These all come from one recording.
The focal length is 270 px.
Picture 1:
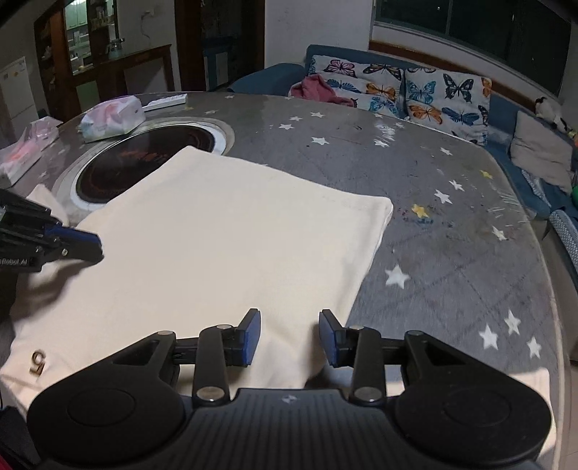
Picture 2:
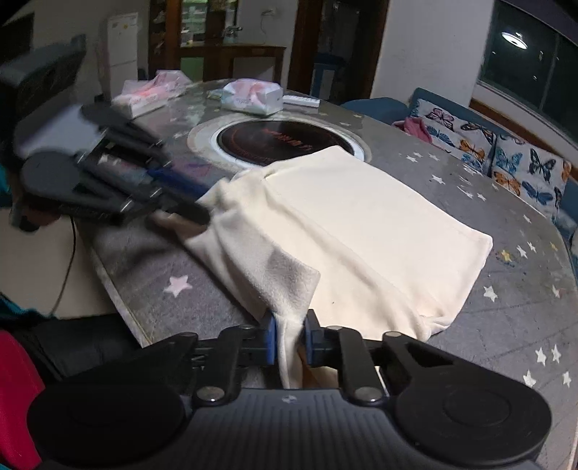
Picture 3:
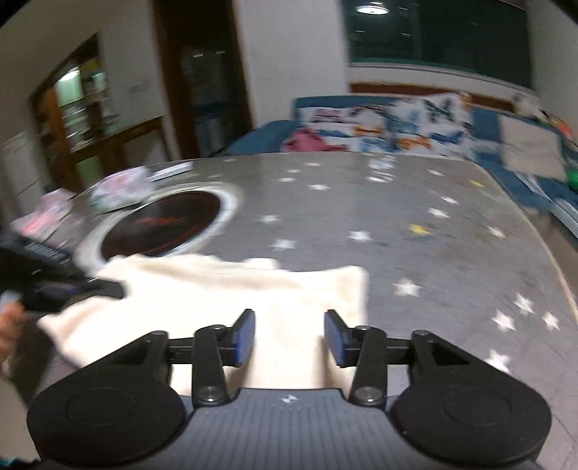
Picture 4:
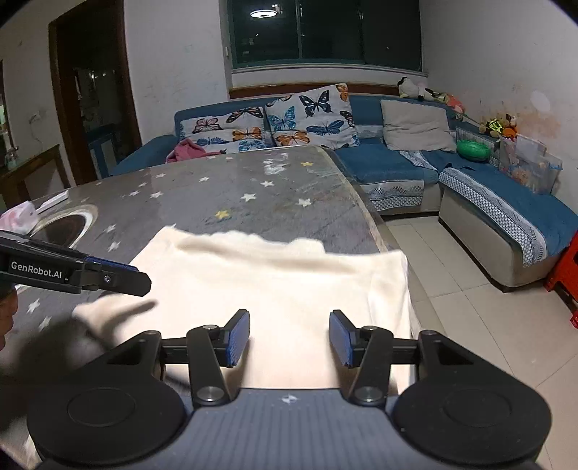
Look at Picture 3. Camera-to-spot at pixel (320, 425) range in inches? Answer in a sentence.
Looking through the camera, the spot at pixel (320, 425) is about 1.8 in away.
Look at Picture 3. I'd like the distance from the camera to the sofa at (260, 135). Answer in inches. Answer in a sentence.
From the lens, the sofa at (260, 135) is about 57.0 in away.
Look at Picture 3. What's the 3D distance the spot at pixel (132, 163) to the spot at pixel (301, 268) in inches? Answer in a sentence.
Measured point to point, the spot at pixel (132, 163) and the spot at pixel (301, 268) are 118.8 in apart.
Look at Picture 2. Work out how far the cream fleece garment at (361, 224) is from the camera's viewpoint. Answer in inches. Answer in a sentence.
By my estimate, the cream fleece garment at (361, 224) is 10.9 in from the camera.
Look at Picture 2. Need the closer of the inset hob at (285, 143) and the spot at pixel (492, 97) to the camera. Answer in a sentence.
Comparing the inset hob at (285, 143) with the spot at pixel (492, 97), the nearer to the camera is the inset hob at (285, 143).
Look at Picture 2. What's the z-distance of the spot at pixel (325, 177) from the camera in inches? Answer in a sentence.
From the lens, the spot at pixel (325, 177) is about 13.4 in away.
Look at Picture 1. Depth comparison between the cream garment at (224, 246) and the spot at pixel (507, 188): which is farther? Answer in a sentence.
Between the cream garment at (224, 246) and the spot at pixel (507, 188), the object deeper in the scene is the spot at pixel (507, 188).
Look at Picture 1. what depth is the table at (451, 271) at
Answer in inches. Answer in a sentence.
Along the camera's viewing axis, the table at (451, 271) is 8.5 in out.
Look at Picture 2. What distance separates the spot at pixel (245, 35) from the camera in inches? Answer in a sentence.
The distance from the camera to the spot at pixel (245, 35) is 86.2 in.
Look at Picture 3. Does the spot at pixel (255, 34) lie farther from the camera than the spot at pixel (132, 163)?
no
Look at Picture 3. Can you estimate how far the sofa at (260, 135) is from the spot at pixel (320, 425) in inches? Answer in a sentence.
The spot at pixel (320, 425) and the sofa at (260, 135) are 62.1 in apart.
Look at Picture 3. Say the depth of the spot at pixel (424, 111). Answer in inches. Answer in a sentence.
The spot at pixel (424, 111) sits 57.3 in from the camera.
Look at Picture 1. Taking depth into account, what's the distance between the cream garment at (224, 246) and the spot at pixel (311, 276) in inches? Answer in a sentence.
Going straight from the cream garment at (224, 246) to the spot at pixel (311, 276) covers 3.1 in.
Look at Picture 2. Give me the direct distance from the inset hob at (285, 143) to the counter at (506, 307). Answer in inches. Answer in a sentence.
A string stretched from the inset hob at (285, 143) to the counter at (506, 307) would measure 16.2 in.
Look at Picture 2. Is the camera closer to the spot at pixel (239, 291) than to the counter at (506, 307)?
yes
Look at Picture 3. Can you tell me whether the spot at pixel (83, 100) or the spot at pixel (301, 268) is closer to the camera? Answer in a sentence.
Measured from the camera, the closer of the spot at pixel (83, 100) and the spot at pixel (301, 268) is the spot at pixel (301, 268).
